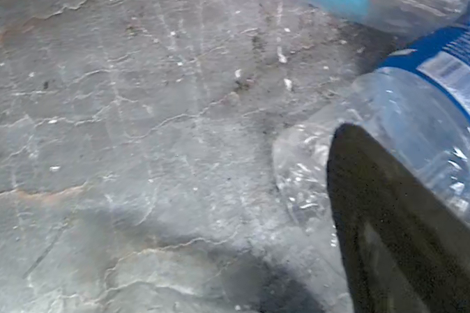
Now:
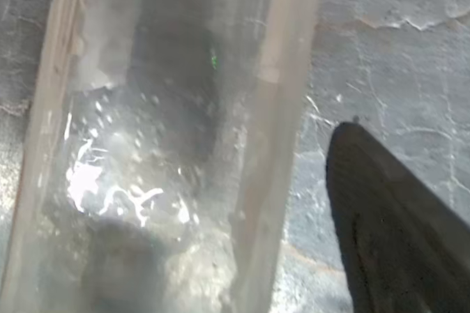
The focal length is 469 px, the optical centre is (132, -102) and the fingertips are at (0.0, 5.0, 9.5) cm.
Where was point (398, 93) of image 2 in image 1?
[70, 55]
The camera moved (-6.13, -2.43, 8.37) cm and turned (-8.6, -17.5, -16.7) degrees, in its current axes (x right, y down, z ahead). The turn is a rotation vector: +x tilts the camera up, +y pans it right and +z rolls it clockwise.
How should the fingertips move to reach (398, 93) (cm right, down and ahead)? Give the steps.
Match in image 1: (70, 55)
Lens distortion: small
Corrected for the turn = (70, 55) rotated by (8.6, 17.5, 16.7) degrees = (181, -23)
Disparity in x = 181 - 398 = -217 px
Pixels from centre = 181 - 132 = 49 px
Depth = (focal length * move right - pixels from centre * move ahead) / disparity = (469 * (-6.13) - 49 * 8.37) / (-217) = (-2874.97 - 410.13) / (-217) = -3285.1 / (-217) = 15.1 cm
Right of the camera ~ 8.6 cm
Down from the camera ~ 5.9 cm
From the fingertips = (right, down, depth) - fingertips = (8.6, 5.9, 15.1) - (0.0, 5.0, 9.5) = (8.6, 0.9, 5.6) cm
Between the fingers? no
